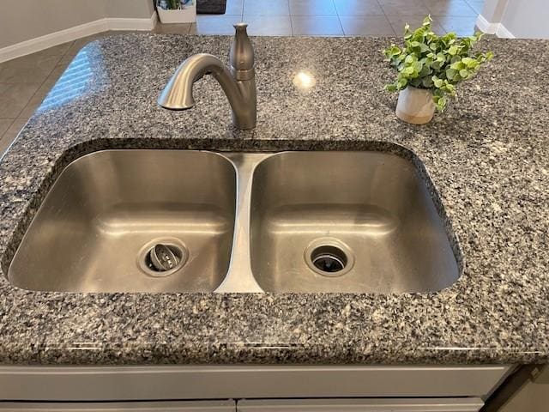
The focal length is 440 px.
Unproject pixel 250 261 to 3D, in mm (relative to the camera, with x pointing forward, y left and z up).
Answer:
(788, 44, -99)

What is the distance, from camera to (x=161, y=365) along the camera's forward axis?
0.66m

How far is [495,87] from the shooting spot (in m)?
1.19

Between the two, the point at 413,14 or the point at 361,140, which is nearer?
the point at 361,140

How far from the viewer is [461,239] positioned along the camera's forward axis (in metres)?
0.78

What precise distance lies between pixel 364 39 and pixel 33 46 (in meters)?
2.92

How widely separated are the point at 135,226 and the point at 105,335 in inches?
19.4

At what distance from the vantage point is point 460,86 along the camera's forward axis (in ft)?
3.88

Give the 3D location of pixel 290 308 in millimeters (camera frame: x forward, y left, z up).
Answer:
(674, -24, -157)

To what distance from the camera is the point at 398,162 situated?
1.02m

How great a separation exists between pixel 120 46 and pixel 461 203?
107cm

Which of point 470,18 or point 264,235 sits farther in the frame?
point 470,18

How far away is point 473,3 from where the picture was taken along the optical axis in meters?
4.29

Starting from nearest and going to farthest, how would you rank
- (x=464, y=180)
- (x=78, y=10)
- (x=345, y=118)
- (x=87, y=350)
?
(x=87, y=350) < (x=464, y=180) < (x=345, y=118) < (x=78, y=10)

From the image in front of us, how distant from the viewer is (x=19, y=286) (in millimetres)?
780

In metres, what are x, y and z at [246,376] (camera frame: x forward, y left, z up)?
(0.70, 0.04, -0.27)

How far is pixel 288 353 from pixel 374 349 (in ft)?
0.40

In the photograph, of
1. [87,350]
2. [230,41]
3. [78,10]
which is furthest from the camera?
[78,10]

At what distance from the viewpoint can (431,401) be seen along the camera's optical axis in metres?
0.78

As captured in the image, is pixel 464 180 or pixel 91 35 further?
pixel 91 35

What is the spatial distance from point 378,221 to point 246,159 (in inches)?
14.7

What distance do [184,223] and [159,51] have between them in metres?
0.55

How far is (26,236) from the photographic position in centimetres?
82
